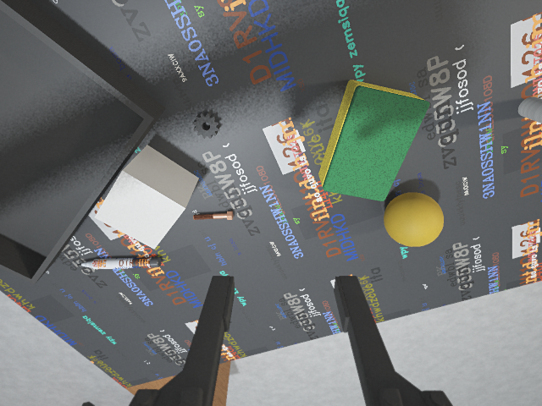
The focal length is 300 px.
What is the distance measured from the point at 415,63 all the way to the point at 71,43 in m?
0.285

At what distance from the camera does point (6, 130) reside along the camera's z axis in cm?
29.0

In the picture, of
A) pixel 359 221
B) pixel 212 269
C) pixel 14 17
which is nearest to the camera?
pixel 14 17

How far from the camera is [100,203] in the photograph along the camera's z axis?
1.104 feet

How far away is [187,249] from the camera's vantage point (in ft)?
1.221

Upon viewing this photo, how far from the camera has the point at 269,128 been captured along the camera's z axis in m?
0.293

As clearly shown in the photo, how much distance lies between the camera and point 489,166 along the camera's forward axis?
31.5 cm

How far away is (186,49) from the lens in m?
0.257

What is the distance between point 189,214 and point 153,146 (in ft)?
0.278

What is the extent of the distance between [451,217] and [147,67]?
35.5 cm

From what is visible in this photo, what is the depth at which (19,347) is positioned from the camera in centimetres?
200.3

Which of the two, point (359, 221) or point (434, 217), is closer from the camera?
point (434, 217)

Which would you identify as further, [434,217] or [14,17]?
[434,217]

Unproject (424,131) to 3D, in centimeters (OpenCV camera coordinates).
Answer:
(15.0, -7.0, 29.5)

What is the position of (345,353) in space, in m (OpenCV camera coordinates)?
(0.510, 1.023, 2.055)

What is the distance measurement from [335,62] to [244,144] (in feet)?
0.366

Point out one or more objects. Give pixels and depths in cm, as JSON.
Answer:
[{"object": "cube", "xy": [147, 197], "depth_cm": 26.3}, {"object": "bolt", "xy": [214, 216], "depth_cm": 33.8}, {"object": "sponge", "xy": [370, 139], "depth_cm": 26.4}, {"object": "ball", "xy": [413, 219], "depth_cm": 28.9}, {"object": "marker", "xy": [123, 263], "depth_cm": 36.8}, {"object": "gear", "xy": [203, 128], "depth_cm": 28.6}]

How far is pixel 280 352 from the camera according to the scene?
80.57 inches
